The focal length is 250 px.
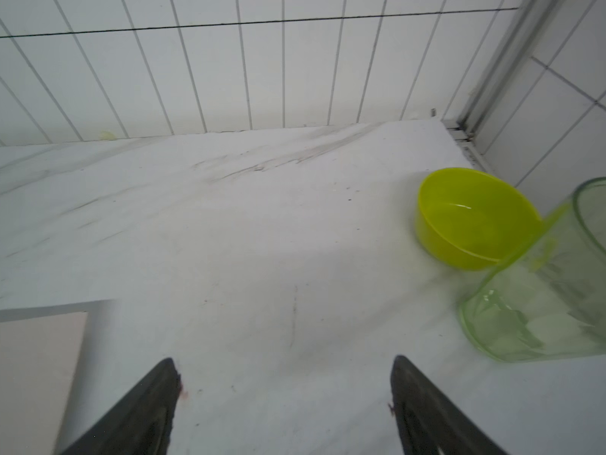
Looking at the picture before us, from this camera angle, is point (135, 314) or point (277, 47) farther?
point (277, 47)

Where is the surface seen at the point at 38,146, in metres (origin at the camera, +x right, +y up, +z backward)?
(-0.449, 0.128, -0.393)

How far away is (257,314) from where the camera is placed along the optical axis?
0.247 metres

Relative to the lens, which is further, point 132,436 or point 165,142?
point 165,142

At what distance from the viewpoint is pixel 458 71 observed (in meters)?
0.409

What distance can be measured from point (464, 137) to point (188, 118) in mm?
471

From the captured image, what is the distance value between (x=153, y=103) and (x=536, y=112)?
54.5 centimetres

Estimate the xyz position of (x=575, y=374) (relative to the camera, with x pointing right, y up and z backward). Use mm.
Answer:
(232, -117, -238)

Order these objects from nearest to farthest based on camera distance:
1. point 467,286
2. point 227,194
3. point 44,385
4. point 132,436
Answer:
1. point 132,436
2. point 44,385
3. point 467,286
4. point 227,194

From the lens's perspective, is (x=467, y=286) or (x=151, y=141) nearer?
(x=467, y=286)

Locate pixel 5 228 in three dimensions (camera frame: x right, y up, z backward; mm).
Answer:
(-377, -2, -290)

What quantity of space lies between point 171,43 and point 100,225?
0.242 m

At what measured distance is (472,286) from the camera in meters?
0.281

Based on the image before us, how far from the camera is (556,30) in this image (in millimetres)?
338

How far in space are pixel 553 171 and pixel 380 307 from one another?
29.2 cm

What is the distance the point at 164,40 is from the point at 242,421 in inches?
16.46

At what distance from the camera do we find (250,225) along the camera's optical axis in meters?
0.310

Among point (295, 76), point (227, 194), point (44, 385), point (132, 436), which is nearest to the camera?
point (132, 436)

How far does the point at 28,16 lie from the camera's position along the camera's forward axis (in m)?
0.283

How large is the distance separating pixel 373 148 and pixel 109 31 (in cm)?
39.4

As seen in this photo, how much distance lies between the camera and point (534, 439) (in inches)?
8.27

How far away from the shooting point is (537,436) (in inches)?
8.31

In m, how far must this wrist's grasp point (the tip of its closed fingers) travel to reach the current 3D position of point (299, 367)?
0.147

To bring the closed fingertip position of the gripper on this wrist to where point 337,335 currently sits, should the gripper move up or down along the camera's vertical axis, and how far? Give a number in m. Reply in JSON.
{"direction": "down", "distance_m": 0.044}

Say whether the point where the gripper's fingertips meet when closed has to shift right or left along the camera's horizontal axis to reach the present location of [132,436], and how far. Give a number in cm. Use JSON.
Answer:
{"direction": "left", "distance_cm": 3.8}

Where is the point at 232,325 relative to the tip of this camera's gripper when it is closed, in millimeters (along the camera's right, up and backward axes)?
(-61, -37, -145)

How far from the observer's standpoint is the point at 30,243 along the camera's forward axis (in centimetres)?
27.8
